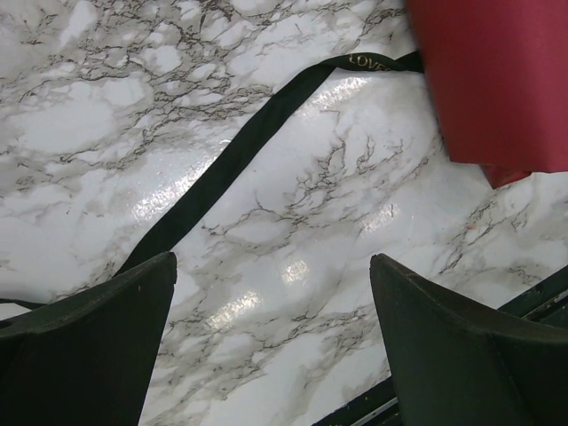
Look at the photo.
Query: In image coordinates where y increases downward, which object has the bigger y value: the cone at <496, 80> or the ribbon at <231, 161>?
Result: the ribbon
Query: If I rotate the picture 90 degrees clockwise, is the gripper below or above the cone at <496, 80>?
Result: above
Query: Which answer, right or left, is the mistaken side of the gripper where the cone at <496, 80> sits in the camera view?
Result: left
